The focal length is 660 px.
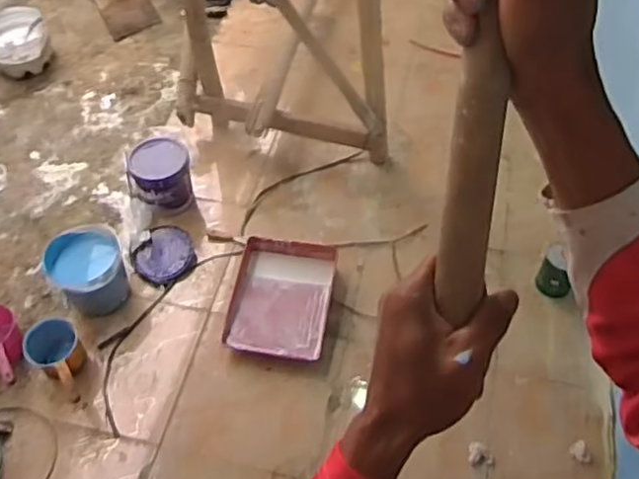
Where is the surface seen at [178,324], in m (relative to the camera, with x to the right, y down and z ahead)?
(-0.402, 0.241, 1.848)

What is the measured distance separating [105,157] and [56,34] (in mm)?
721

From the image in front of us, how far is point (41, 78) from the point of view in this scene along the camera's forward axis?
8.162ft

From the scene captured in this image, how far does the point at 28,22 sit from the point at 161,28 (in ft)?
1.717

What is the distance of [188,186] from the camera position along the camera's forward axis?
204.8 centimetres

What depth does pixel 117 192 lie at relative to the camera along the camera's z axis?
83.92 inches

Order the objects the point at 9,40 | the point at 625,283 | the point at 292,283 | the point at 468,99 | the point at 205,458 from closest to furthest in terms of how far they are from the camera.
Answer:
the point at 468,99, the point at 625,283, the point at 205,458, the point at 292,283, the point at 9,40

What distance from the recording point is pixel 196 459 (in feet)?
5.326

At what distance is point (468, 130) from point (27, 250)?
1.875 metres

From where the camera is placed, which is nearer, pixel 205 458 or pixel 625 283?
pixel 625 283

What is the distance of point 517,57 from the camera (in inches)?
14.35

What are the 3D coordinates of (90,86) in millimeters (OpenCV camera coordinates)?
(-859, -573, 2427)

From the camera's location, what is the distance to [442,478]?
157.6 cm

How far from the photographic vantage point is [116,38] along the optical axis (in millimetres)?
2673

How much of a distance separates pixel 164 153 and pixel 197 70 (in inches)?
16.40

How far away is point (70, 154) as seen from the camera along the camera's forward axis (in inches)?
89.51

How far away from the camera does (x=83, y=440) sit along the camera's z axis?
1.656 m

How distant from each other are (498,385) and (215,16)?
1.874 metres

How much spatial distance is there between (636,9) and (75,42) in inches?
79.82

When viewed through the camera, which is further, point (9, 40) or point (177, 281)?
point (9, 40)

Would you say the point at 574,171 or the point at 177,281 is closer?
the point at 574,171

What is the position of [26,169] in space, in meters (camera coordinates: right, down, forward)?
(-1.000, -0.239, 2.198)

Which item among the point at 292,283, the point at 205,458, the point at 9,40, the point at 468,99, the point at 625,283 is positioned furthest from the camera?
the point at 9,40
